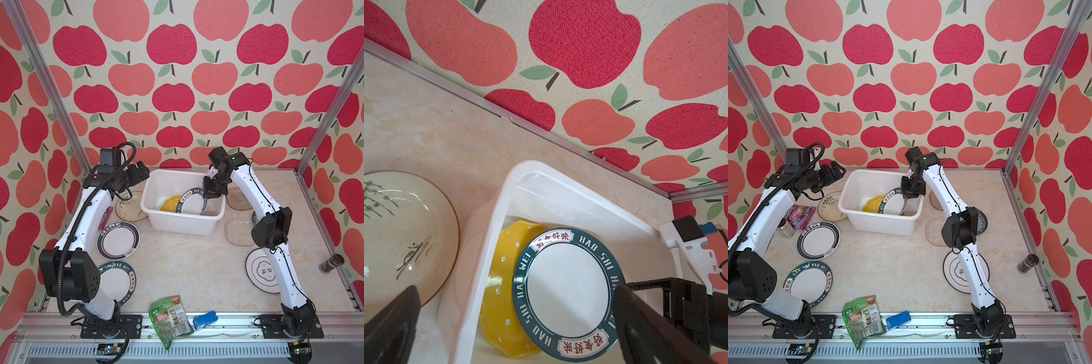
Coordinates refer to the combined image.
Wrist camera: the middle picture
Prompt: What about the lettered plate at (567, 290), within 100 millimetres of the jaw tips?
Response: no

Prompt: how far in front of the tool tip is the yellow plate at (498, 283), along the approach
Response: 137 millimetres from the fingertips.

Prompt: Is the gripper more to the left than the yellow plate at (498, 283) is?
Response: no

